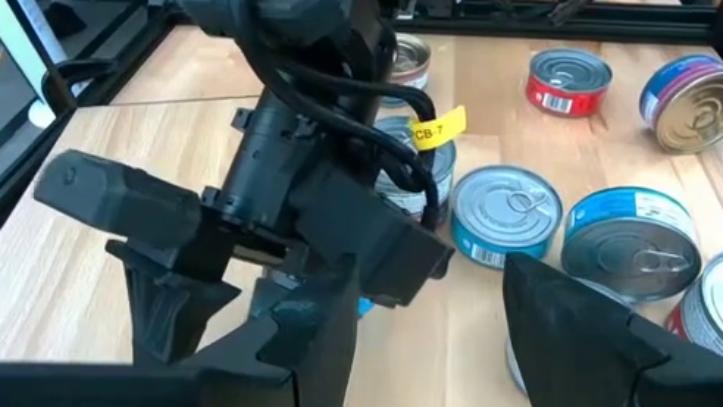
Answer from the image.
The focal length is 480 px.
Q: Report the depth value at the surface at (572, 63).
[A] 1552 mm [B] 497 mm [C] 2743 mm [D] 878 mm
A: [B]
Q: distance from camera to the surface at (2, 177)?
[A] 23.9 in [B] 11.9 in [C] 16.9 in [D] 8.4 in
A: [C]
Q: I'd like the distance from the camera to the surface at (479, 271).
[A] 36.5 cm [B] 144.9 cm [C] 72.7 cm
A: [A]
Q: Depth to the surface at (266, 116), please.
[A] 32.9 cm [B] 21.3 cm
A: [B]
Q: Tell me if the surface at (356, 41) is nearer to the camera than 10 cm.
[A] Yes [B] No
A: [B]
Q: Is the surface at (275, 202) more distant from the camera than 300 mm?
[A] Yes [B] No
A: [B]
